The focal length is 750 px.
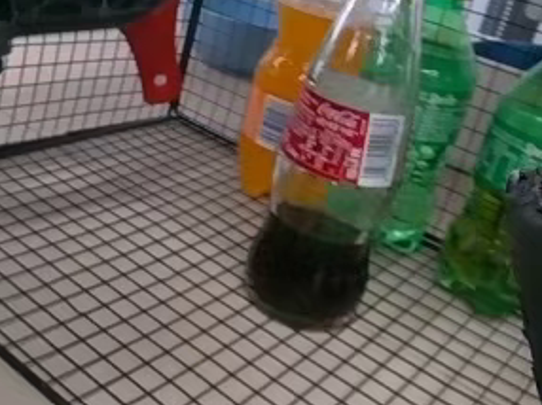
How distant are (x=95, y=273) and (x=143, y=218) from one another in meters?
0.06

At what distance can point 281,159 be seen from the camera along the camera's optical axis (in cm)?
32.8

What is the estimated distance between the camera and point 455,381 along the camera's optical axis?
341mm

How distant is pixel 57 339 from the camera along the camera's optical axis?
0.29m

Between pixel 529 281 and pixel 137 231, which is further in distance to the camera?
pixel 137 231

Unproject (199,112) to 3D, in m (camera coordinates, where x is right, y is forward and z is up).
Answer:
(-0.052, 0.539, 0.066)

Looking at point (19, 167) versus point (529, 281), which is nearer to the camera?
point (529, 281)

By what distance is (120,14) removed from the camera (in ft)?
1.00

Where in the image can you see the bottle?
[332, 139]

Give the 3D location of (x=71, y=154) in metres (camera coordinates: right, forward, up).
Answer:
(-0.119, 0.434, 0.028)

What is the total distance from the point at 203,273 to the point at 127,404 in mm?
101

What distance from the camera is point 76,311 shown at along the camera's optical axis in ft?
1.01

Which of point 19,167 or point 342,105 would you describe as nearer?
point 342,105

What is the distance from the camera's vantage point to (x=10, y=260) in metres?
0.33

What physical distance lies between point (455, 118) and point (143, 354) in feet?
0.66

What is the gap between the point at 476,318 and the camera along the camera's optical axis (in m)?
0.39

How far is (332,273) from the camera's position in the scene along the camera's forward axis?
0.33 metres

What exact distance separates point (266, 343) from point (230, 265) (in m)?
0.06
